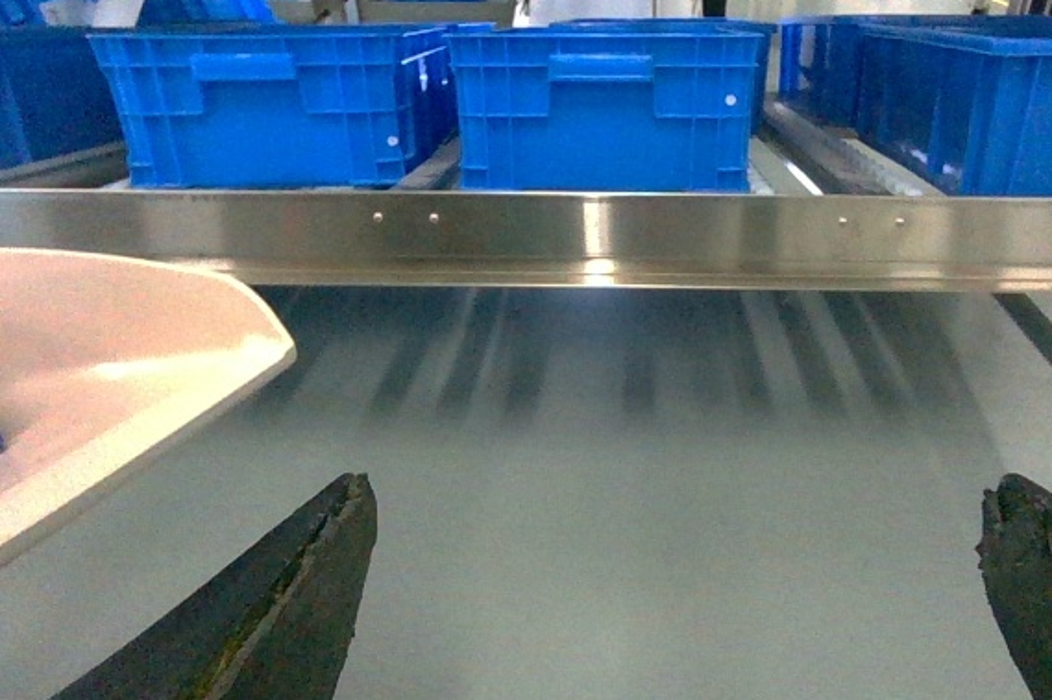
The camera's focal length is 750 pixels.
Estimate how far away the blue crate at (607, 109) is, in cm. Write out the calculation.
Physical size ≈ 29.7 cm
Edge pixels: (460, 107), (750, 111)
Size in the image = √((750 - 460)² + (111 - 107)²) = 290 px
Depth = focal length · physical size / size in the image = 750 · 29.7 / 290 = 76.8 cm
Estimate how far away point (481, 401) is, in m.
1.066
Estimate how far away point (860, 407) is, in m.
1.052
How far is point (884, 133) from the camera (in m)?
1.044
